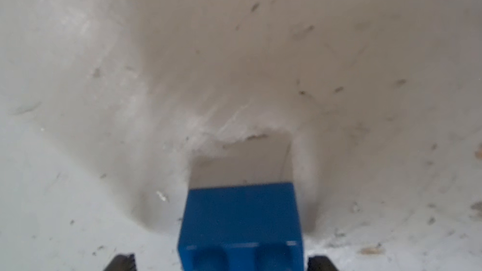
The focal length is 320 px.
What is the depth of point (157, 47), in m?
0.078
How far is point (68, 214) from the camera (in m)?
0.105
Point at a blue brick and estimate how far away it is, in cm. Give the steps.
Pixel: (240, 246)
Edges: (182, 266), (303, 257)
Apparent size = √((303 − 182)² + (266 − 257)²) = 121 px
Physical size ≈ 3.0 cm
Depth = focal length × physical size ÷ apparent size = 320 × 3.0 ÷ 121 = 7.9 cm
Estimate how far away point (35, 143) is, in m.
0.093
